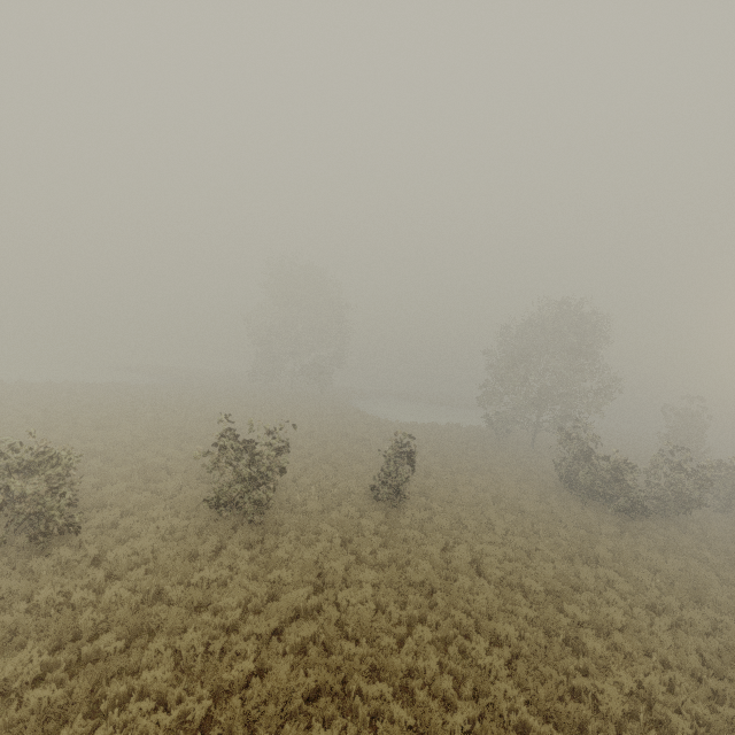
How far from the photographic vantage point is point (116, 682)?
687cm

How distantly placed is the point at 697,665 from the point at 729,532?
52.5ft

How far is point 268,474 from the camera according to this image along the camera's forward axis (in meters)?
13.0

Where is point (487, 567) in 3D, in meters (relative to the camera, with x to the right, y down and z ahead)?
(4.11, 6.86, 12.58)

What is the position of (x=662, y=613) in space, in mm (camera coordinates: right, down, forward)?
(9656, 8075, 12047)

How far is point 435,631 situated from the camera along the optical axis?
31.3 ft

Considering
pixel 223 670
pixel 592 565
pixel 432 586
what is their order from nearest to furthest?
pixel 223 670
pixel 432 586
pixel 592 565

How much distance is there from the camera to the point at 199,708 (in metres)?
6.44

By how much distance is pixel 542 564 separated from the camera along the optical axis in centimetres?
1355

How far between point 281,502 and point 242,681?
818 centimetres

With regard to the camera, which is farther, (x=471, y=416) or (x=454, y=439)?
(x=471, y=416)

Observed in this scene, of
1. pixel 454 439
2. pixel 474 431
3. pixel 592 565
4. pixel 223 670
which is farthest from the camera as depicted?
pixel 474 431

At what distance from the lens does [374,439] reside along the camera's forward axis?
2936 centimetres

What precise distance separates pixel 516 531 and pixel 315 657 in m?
11.0

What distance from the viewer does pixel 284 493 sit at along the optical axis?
51.8ft

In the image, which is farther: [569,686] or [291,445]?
[291,445]

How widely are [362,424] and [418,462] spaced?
32.4 feet

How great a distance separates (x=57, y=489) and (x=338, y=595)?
8.86m

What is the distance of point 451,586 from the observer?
1141 centimetres

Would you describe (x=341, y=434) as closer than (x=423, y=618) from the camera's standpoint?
No

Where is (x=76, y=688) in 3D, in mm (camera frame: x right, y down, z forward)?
(-4951, 5459, 6250)
